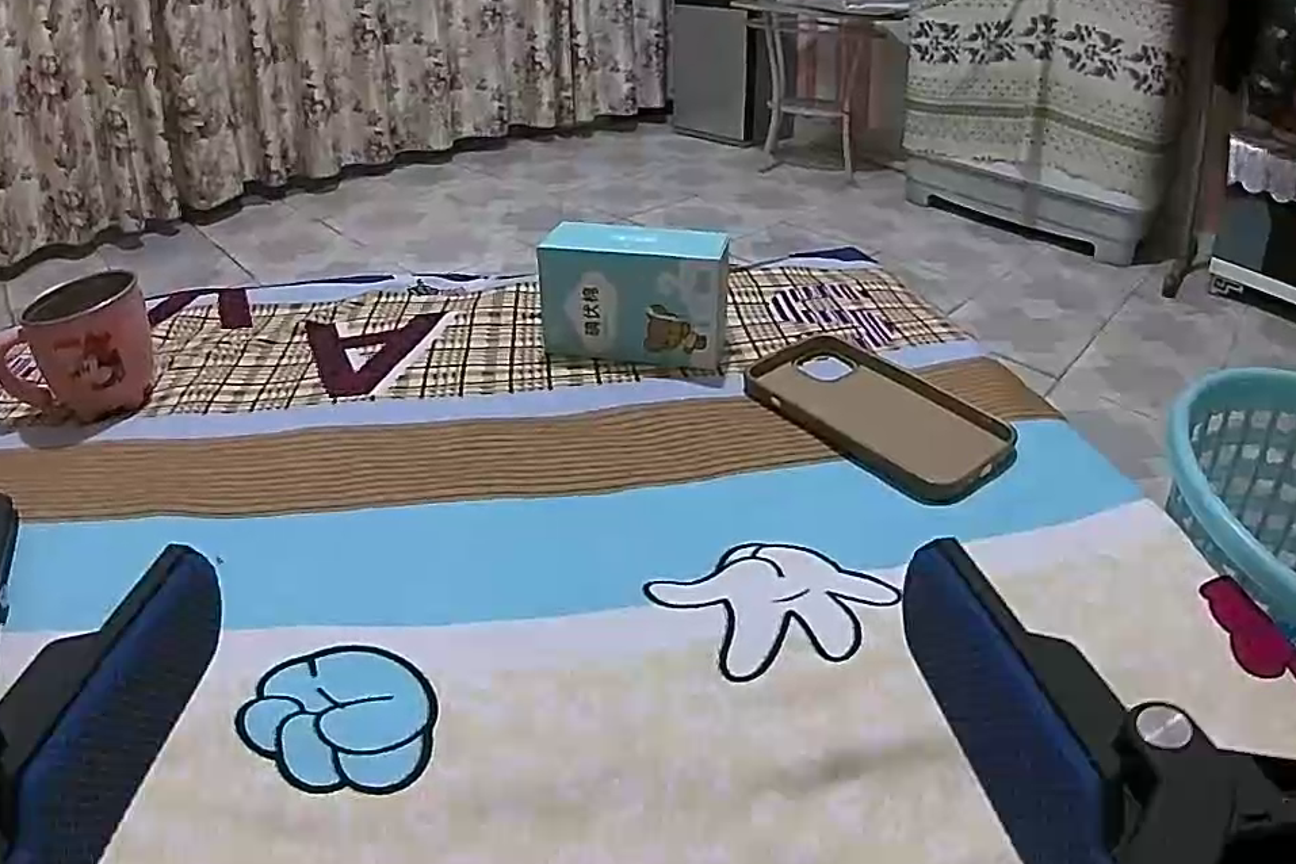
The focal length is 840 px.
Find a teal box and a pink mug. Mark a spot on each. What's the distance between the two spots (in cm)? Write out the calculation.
Teal box: at (620, 291), depth ≈ 48.6 cm
Pink mug: at (85, 333), depth ≈ 42.0 cm
Difference across the image ≈ 30.3 cm
Depth difference = 48.6 − 42.0 = 6.6 cm
Distance = √(difference across the image² + depth difference²) = √(30.3² + 6.6²) = 31.0 cm
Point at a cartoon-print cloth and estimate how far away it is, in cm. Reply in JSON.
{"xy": [568, 853], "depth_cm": 21.2}
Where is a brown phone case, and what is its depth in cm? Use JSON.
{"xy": [883, 413], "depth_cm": 42.5}
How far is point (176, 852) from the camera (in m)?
0.205
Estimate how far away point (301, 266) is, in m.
2.022
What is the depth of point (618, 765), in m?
0.242
